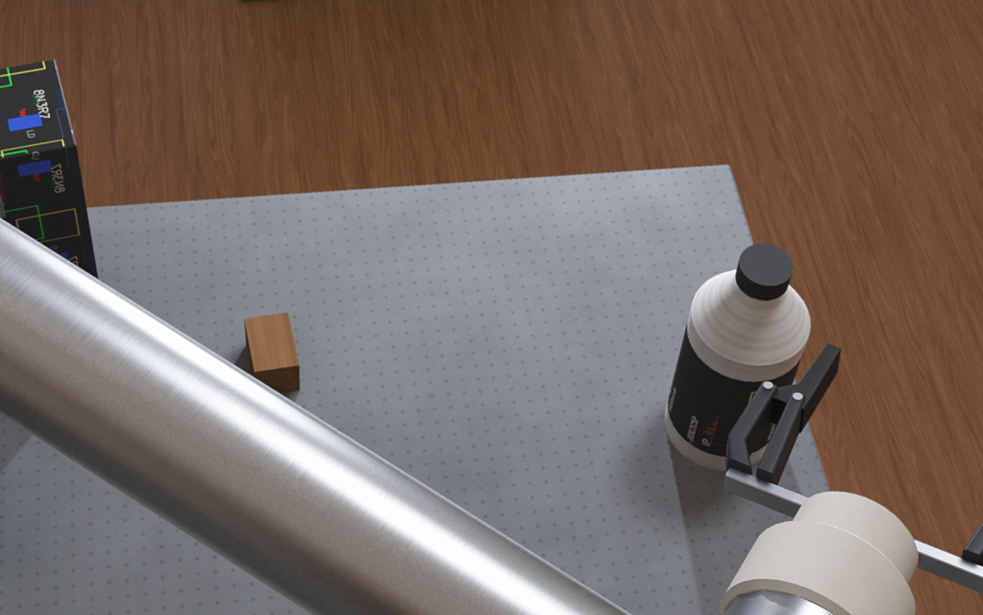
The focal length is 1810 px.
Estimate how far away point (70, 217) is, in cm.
102.6
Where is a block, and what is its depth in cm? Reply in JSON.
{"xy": [273, 352], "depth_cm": 109.7}
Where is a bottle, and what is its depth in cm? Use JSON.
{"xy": [735, 353], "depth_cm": 101.2}
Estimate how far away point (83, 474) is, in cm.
106.6
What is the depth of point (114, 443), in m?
0.72
